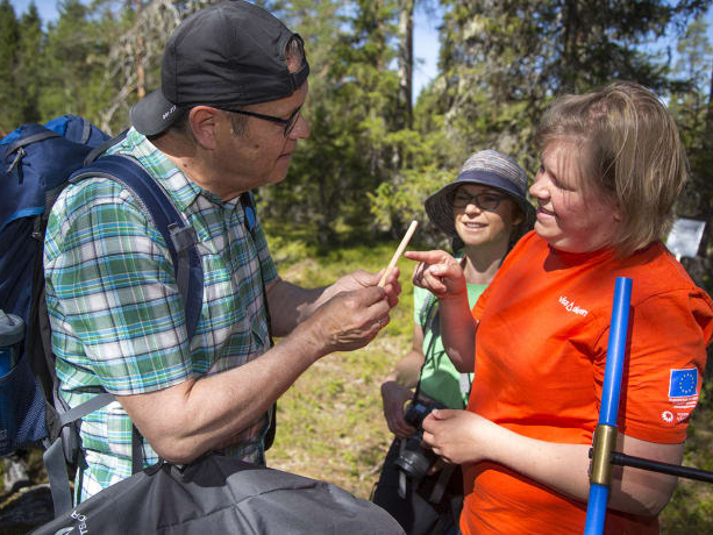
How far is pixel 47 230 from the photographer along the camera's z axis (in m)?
1.44

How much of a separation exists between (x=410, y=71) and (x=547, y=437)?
15728mm

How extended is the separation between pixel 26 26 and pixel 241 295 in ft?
177

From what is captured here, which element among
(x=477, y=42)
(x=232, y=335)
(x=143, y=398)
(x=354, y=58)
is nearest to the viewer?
(x=143, y=398)

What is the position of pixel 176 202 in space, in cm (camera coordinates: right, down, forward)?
(-52, -19, 151)

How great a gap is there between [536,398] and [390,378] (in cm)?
120

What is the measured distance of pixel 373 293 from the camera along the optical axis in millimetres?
1612

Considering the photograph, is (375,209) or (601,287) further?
(375,209)

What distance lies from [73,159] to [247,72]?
2.01 feet

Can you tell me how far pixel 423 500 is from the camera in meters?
2.23

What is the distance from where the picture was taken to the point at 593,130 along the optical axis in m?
1.39

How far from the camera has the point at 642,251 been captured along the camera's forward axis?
4.72 feet

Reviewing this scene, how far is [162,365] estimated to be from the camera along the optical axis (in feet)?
4.33

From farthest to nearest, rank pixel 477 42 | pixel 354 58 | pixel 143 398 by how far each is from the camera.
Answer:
pixel 354 58
pixel 477 42
pixel 143 398

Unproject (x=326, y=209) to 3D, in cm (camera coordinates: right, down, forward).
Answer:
(-87, -167, 1497)

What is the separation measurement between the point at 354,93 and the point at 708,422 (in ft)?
39.9

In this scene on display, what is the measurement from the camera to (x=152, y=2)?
7674mm

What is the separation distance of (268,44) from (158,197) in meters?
0.55

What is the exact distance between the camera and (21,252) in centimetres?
151

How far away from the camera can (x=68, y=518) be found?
3.94 feet

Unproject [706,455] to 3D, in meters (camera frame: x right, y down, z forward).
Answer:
(3.45, 1.85, 4.98)

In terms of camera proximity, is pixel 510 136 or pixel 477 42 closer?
pixel 510 136

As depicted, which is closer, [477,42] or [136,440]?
[136,440]
